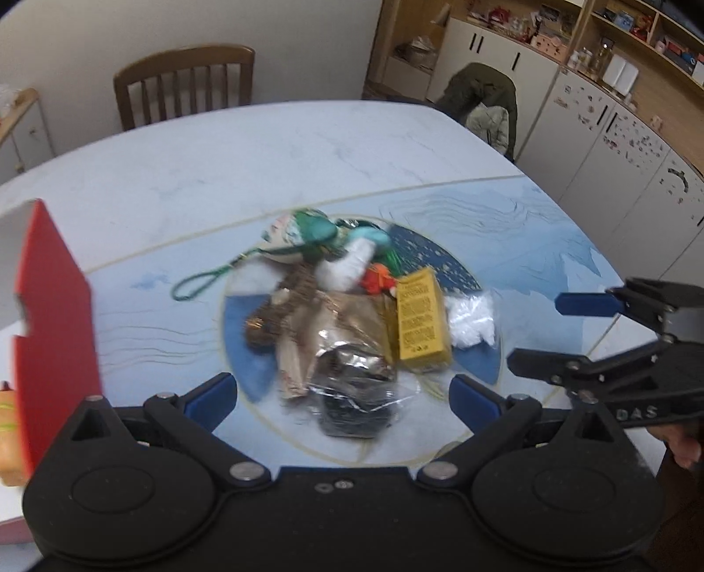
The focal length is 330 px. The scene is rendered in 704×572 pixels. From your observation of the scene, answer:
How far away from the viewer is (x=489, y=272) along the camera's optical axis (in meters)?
0.322

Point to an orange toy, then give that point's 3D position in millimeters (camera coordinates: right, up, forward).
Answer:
(379,280), at (27, 16, 267)

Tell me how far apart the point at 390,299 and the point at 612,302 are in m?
0.174

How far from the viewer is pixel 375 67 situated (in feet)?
8.167

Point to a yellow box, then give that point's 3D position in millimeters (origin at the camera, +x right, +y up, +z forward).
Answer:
[423, 324], at (55, -17, 226)

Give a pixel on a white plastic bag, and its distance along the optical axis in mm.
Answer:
(471,319), 254 mm

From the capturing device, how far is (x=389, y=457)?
20.0 centimetres

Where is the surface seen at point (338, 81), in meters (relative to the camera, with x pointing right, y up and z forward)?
(-0.030, 0.880, 1.111)

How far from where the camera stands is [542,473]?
5.1cm

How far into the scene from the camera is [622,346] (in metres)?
0.300

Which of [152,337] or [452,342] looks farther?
[452,342]

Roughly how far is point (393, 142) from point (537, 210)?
0.246m

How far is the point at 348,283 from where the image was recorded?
0.238 metres

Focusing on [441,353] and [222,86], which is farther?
[222,86]

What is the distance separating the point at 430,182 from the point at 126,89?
0.897 meters

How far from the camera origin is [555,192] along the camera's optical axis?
1.647m

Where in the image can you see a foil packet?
[348, 352]

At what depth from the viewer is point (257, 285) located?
0.864ft

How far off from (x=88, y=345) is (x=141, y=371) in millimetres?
49

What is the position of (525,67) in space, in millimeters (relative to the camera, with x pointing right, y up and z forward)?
(1118, 1449, 1426)

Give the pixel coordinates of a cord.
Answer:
[214,274]
